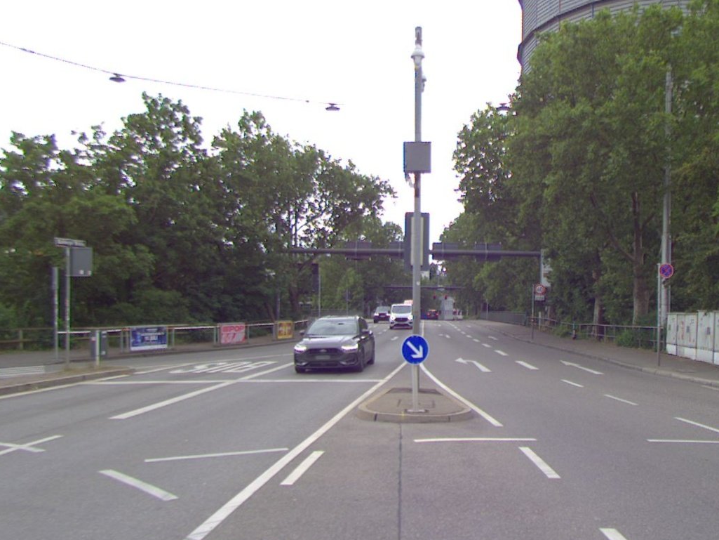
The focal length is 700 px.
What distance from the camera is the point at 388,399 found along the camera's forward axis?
1025 cm

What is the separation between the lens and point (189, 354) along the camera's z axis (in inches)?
1028

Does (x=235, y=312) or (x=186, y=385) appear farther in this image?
(x=235, y=312)

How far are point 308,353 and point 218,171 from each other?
81.7 ft

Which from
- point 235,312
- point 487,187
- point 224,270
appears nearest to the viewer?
point 235,312

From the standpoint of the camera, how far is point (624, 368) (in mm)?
19013

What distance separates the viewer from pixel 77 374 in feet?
56.7

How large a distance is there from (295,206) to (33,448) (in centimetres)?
4374

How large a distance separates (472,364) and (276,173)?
27730 millimetres

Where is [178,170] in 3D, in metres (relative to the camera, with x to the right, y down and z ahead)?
(-8.99, -4.76, 36.49)

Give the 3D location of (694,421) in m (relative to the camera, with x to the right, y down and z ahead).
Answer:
(4.88, 2.12, 9.61)

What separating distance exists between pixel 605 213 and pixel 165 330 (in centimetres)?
1897

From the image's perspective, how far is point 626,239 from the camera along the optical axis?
98.0 ft

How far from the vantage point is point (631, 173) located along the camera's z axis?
23.3 metres

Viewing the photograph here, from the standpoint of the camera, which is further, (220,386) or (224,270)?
(224,270)

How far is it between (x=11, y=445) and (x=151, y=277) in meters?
30.9

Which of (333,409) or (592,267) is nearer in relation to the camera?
(333,409)

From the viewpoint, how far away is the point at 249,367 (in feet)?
63.4

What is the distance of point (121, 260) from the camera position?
31329 mm

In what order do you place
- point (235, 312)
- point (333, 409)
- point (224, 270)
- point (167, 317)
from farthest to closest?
point (224, 270) > point (235, 312) > point (167, 317) > point (333, 409)

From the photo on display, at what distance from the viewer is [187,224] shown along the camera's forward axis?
3535 cm

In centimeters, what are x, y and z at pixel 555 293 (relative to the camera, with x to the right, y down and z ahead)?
(1224, 135, 4256)

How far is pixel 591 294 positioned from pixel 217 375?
2606 cm
